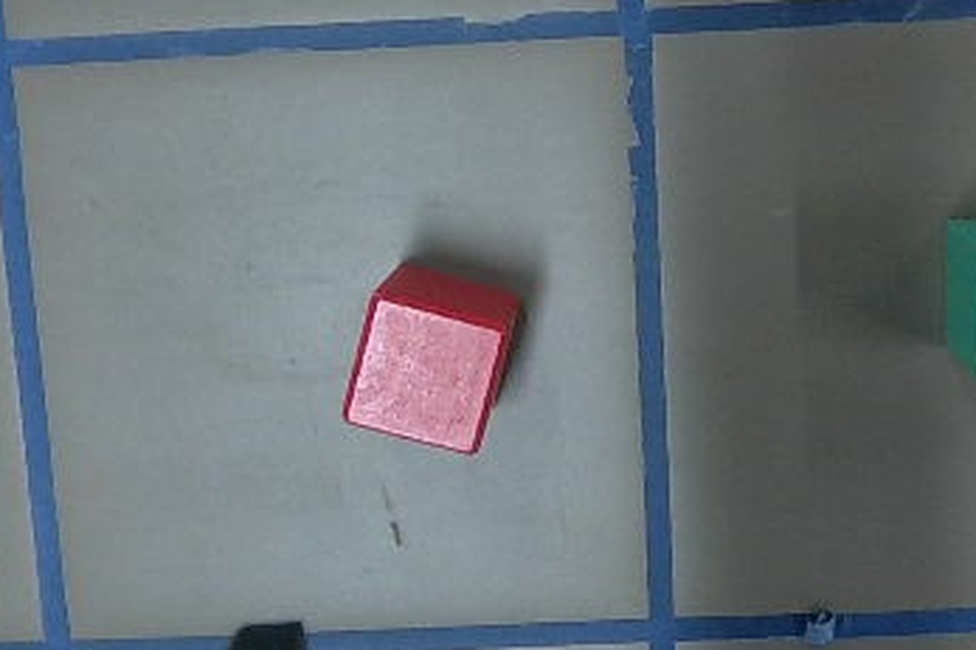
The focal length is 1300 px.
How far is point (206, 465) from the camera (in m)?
0.511
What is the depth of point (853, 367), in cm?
50.0
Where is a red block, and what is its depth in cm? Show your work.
Pixel: (434, 347)
Opposite edges: (410, 437), (454, 276)
Span in the image = √((454 − 410)² + (437 − 276)²) = 167 px
Actual span ≈ 6.1 cm
Depth = focal length × actual span ÷ span in the image = 1300 × 6.1 ÷ 167 = 47.5 cm
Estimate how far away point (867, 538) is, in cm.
51.0
